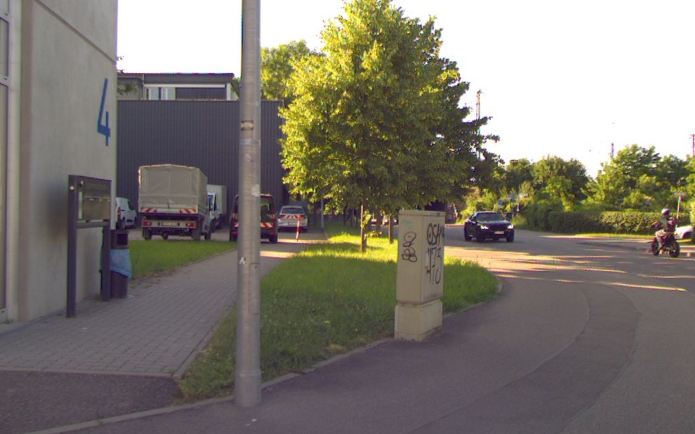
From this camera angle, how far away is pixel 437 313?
26.4 feet

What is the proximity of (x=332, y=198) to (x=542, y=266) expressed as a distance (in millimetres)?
5741

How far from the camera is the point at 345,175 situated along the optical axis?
60.9 ft

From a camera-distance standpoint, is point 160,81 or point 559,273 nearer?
point 559,273

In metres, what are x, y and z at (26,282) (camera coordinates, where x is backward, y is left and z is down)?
(-7.38, 3.52, 0.69)

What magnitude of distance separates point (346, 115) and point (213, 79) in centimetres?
5641

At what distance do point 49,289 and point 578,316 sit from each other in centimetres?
686

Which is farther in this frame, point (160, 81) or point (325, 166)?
point (160, 81)

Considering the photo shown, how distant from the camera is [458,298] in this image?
10.5 m

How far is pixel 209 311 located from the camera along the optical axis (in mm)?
8338

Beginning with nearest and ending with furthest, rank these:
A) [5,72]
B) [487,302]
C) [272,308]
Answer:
1. [5,72]
2. [272,308]
3. [487,302]

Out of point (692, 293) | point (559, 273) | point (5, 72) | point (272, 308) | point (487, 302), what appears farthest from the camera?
point (559, 273)

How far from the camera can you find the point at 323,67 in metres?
20.1

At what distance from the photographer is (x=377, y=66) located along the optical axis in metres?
18.0

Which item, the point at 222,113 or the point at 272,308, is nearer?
the point at 272,308

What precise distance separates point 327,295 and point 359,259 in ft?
18.6

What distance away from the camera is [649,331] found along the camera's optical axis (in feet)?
28.0

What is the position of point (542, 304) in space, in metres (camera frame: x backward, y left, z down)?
(-10.70, -2.94, 1.27)

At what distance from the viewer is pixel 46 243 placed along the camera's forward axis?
7.86 metres

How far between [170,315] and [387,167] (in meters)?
11.1

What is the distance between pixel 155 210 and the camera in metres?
23.8

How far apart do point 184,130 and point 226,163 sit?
3381 millimetres

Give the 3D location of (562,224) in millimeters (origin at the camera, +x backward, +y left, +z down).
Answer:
(-55533, -16801, 603)
